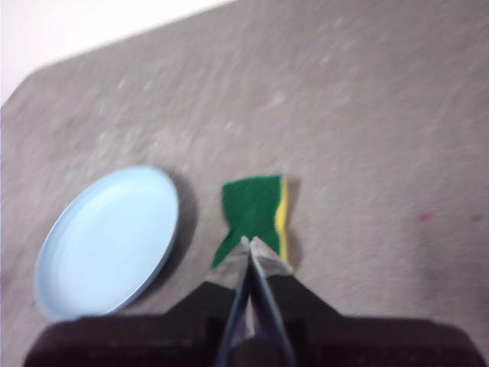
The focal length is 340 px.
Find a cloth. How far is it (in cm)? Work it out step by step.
Pixel: (255, 217)
Edge pixels: (225, 220), (286, 220)
Span in the image = 286 - 225 = 61 px
True span ≈ 6.1 cm
Depth = focal length · true span / span in the image = 340 · 6.1 / 61 = 34.0 cm
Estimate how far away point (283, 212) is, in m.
0.34
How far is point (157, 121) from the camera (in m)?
0.55
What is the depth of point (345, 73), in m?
0.43
